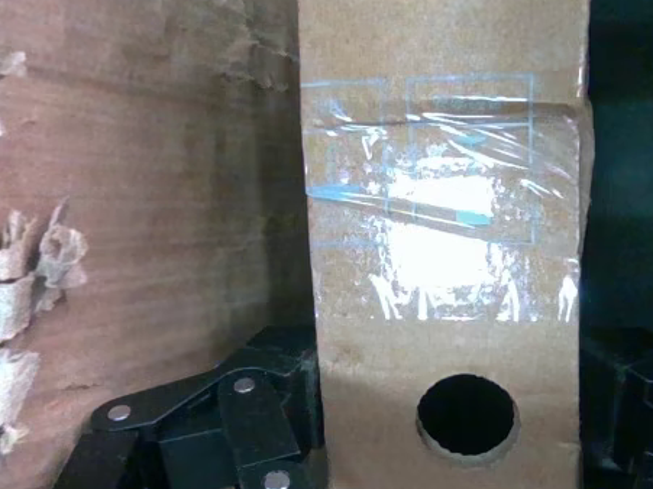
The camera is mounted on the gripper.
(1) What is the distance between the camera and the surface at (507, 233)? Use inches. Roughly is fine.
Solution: approx. 5 in
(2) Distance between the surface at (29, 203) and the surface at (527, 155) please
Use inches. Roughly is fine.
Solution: approx. 3 in
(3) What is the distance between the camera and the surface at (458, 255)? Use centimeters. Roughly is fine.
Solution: approx. 12 cm
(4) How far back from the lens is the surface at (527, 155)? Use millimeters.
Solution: approx. 117 mm
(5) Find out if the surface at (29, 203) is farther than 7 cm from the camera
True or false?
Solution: true
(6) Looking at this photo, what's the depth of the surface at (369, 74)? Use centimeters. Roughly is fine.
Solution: approx. 13 cm
